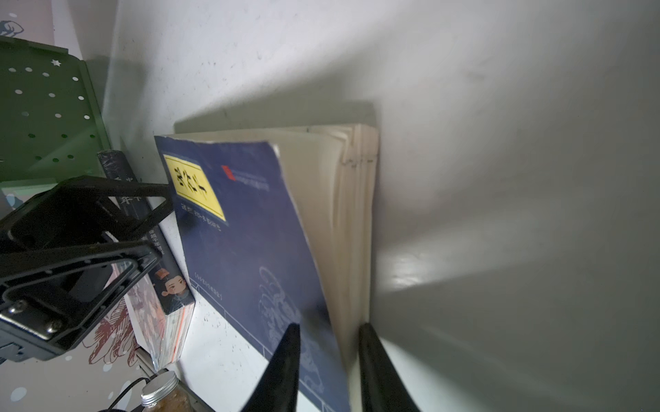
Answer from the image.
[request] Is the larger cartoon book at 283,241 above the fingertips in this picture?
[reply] Yes
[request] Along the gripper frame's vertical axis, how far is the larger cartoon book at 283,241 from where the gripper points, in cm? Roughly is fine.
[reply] Up: 3 cm
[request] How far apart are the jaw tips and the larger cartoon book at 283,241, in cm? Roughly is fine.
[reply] About 4 cm
